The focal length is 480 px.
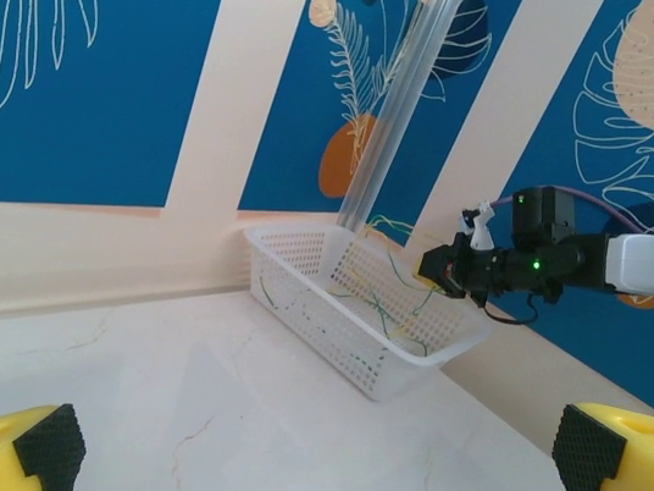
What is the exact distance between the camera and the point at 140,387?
0.500 m

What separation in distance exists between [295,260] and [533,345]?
1.320 ft

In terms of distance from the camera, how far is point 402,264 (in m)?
0.839

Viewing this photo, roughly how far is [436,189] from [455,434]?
398 millimetres

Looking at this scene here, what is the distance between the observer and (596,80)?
0.674 meters

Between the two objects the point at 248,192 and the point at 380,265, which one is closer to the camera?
the point at 248,192

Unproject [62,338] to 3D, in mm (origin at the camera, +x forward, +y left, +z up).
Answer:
(520, 295, -104)

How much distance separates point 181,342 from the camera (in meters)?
0.595

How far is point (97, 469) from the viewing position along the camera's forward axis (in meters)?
0.397

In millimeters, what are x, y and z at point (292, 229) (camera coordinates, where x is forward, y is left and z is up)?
(811, 59, 28)

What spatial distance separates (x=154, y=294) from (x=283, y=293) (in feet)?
0.619

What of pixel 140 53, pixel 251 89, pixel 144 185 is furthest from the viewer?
pixel 251 89

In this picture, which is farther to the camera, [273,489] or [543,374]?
[543,374]

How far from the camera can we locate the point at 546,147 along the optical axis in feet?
2.363

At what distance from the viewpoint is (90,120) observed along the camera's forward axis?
20.01 inches

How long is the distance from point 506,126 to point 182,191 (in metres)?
0.501

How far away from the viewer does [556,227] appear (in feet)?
1.801

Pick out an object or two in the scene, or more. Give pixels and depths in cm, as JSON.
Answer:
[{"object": "metal post", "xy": [404, 92], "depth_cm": 83.7}]
